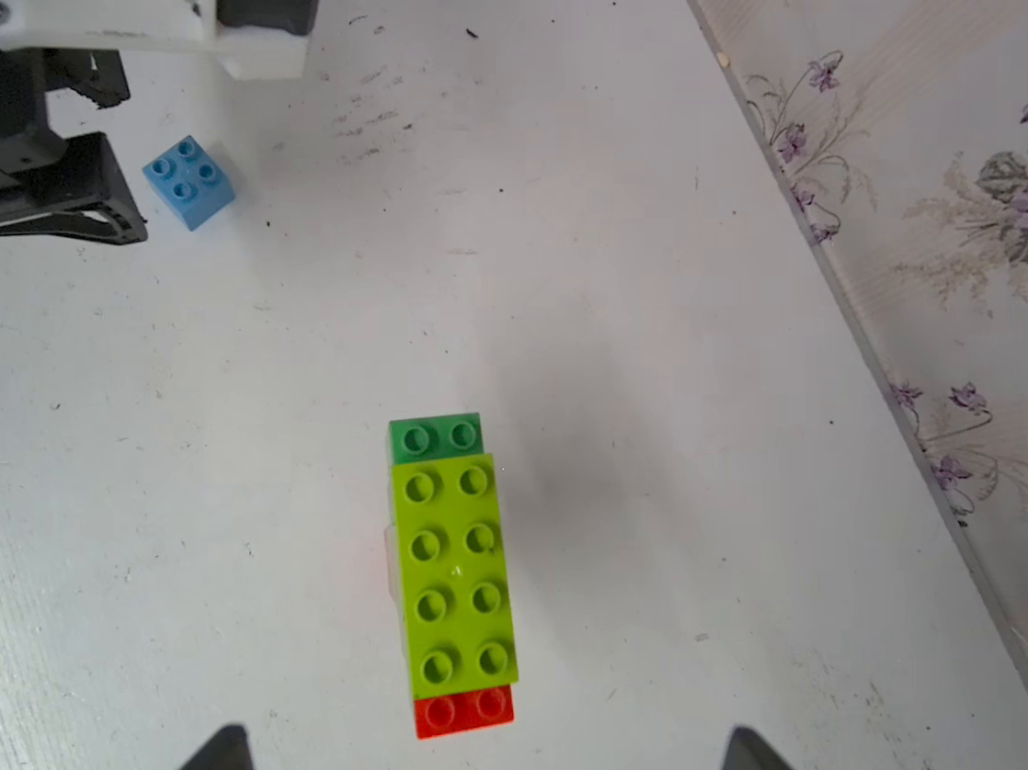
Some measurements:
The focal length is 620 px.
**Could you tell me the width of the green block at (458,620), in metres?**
0.032m

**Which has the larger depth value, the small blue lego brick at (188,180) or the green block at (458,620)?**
The small blue lego brick

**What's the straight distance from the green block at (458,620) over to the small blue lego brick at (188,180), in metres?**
0.272m

